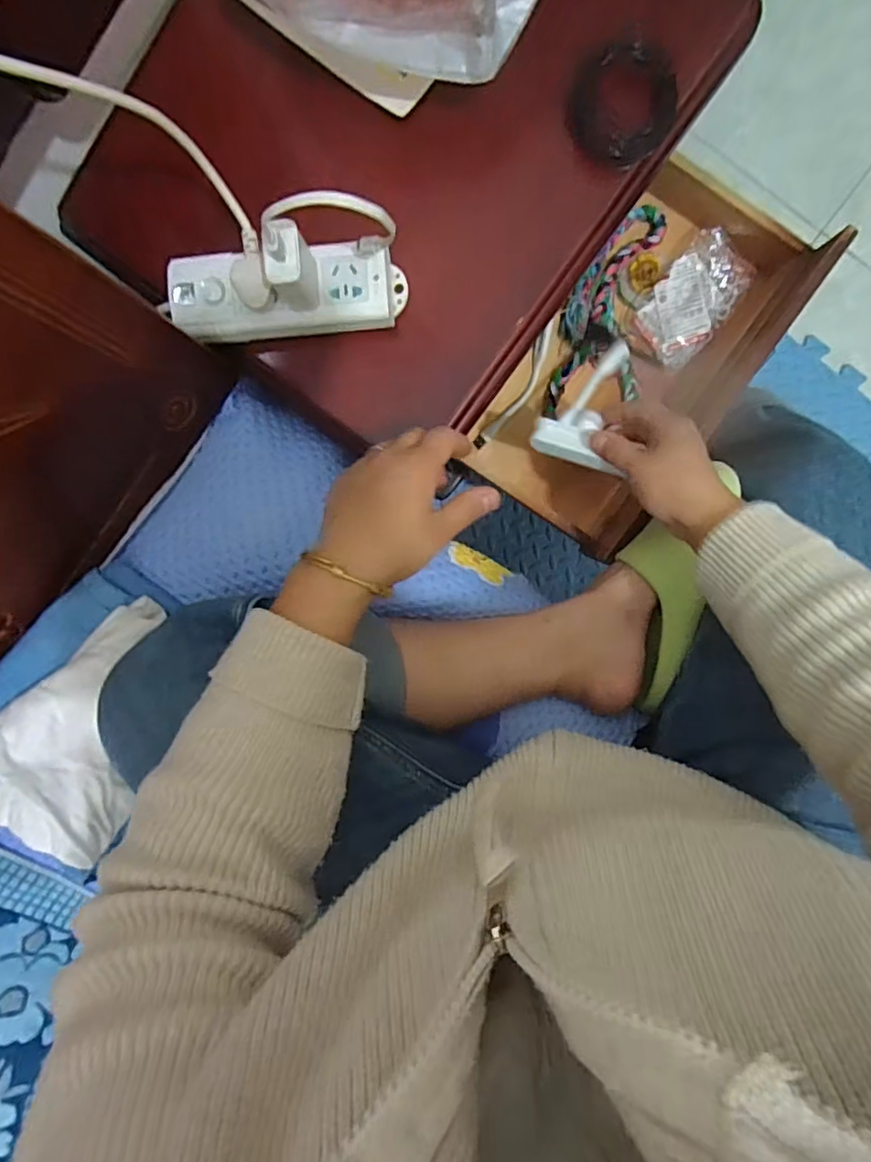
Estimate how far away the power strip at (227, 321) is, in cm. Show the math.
Opposite edges: (163, 306), (408, 284)
Actual size ≈ 19.0 cm
Size in pixels = √((408 − 163)² + (306 − 284)²) = 246 px
Focal length ≈ 580 px
Depth = focal length × actual size ÷ size in pixels = 580 × 19.0 ÷ 246 = 44.8 cm
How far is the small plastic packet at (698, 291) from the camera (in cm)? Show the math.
Opposite edges: (731, 242), (647, 350)
Actual size ≈ 14.5 cm
Size in pixels = √((731 − 647)² + (350 − 242)²) = 137 px
Depth = focal length × actual size ÷ size in pixels = 580 × 14.5 ÷ 137 = 61.4 cm
